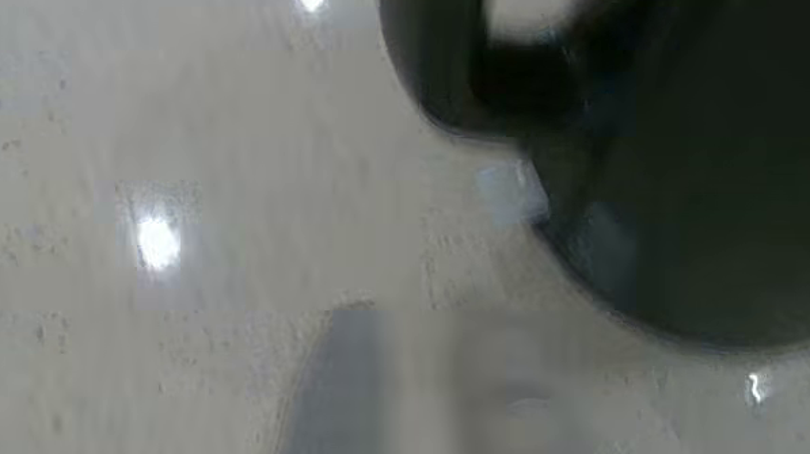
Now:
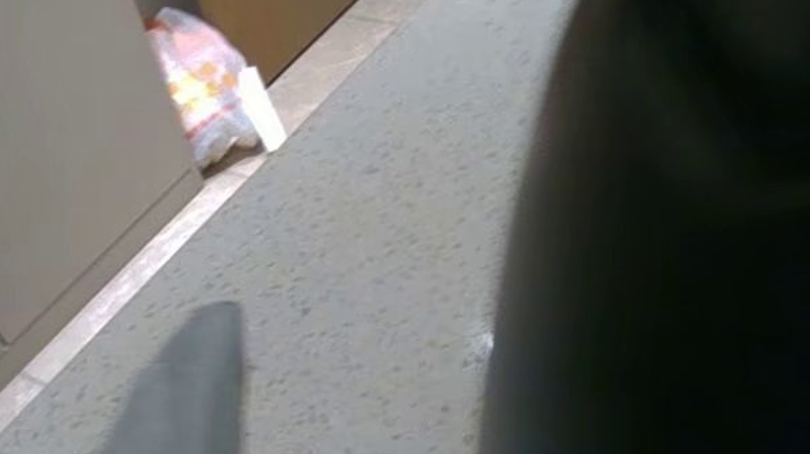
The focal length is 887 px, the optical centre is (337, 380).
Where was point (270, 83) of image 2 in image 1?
out of view
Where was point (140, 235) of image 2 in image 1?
out of view
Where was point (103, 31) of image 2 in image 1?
out of view
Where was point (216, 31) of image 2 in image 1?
out of view
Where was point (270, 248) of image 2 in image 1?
out of view
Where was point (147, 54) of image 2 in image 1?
out of view
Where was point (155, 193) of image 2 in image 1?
out of view
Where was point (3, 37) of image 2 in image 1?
out of view
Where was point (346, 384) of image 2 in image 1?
out of view
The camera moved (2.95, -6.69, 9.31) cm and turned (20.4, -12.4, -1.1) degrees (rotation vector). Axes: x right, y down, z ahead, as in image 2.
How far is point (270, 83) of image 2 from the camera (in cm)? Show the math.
Same point in image 1: out of view, so can't triangulate
Depth by eye ≈ 206.5 cm
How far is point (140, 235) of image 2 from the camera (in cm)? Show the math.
Same point in image 1: out of view, so can't triangulate
Depth by eye ≈ 174.1 cm
